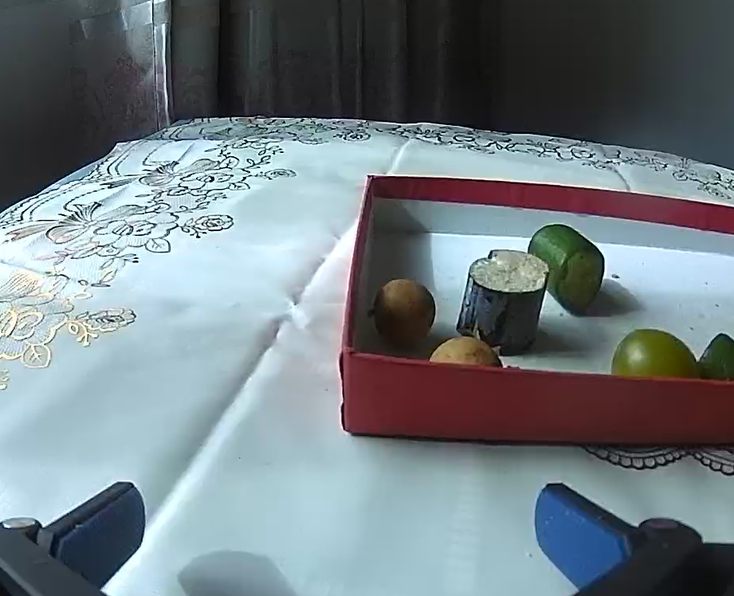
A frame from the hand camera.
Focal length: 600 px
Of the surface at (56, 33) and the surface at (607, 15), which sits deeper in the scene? The surface at (607, 15).
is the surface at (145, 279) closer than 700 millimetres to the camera Yes.
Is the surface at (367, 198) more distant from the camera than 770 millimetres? No.
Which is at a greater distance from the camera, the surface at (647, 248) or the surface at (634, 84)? The surface at (634, 84).
